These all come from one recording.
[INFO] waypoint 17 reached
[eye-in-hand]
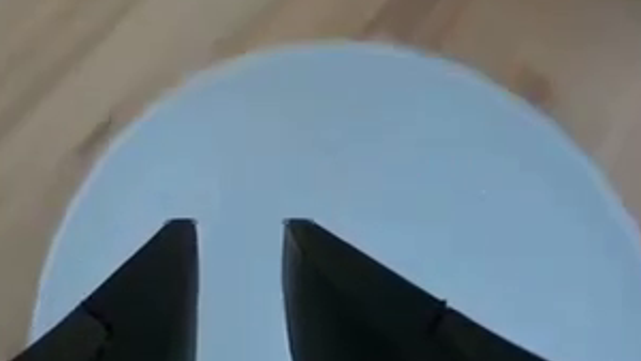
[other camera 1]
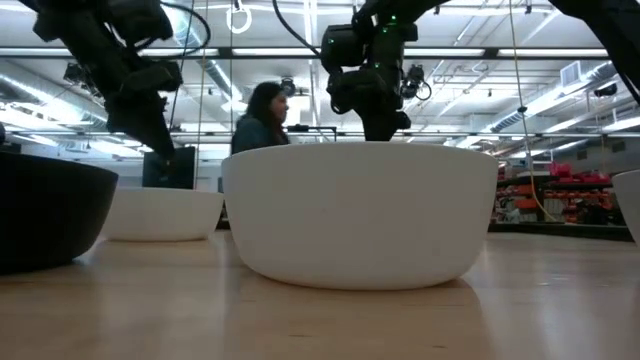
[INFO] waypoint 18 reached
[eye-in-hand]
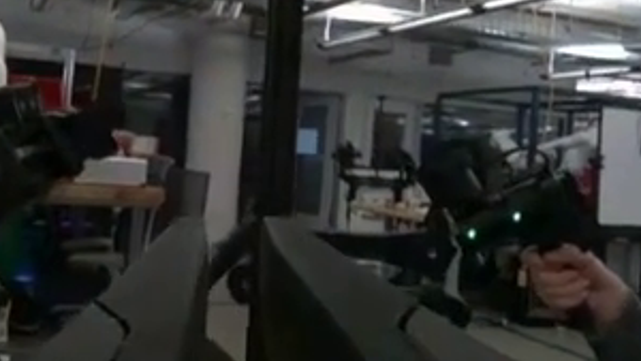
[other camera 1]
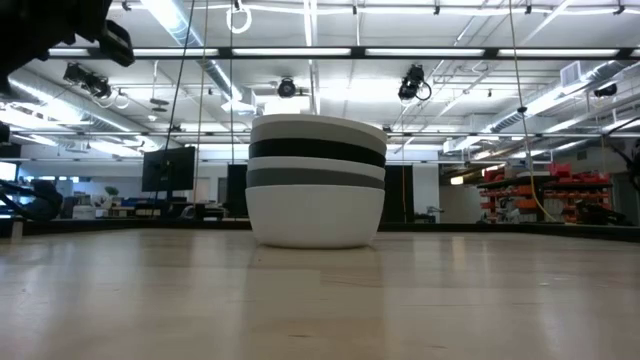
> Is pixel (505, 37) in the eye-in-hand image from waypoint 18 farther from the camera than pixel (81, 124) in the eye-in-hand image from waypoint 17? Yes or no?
yes
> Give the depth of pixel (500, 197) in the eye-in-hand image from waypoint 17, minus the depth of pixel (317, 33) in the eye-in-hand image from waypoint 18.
-539.3 centimetres
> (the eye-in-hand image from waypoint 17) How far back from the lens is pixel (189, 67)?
23.6 centimetres
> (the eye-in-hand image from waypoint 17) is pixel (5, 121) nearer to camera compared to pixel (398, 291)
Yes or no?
no
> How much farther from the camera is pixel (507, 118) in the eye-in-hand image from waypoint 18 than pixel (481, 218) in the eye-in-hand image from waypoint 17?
573.2 centimetres
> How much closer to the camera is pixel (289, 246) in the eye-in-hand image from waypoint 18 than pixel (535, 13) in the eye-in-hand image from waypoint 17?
18.4 centimetres
